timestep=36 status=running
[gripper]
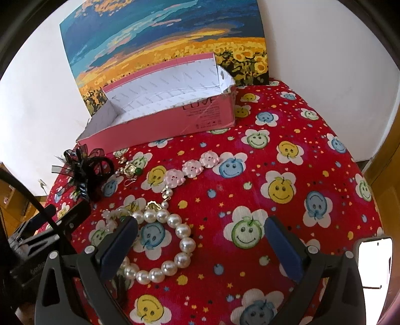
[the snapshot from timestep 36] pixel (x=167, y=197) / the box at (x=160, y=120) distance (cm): 10
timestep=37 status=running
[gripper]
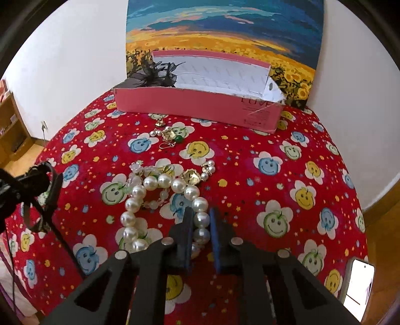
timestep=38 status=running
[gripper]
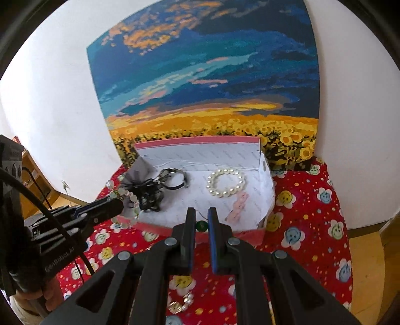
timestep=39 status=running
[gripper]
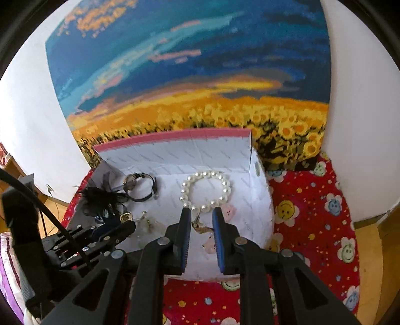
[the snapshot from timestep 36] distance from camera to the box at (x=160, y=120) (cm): 19
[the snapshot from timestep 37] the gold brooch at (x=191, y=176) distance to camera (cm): 15
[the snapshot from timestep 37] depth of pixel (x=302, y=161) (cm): 18
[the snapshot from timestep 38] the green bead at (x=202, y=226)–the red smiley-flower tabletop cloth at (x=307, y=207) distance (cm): 21
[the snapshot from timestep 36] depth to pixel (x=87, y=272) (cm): 4
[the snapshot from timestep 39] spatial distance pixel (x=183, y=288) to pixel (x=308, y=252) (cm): 15
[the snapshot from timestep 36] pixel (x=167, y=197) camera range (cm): 15
